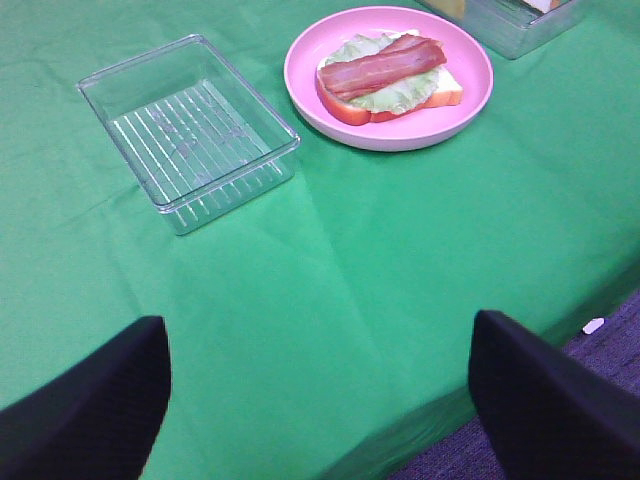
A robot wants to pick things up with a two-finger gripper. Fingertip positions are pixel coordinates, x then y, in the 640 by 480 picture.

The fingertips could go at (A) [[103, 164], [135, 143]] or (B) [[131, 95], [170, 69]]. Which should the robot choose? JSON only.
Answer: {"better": "A", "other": "too_narrow"}

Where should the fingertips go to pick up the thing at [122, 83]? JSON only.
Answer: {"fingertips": [[234, 125], [278, 106]]}

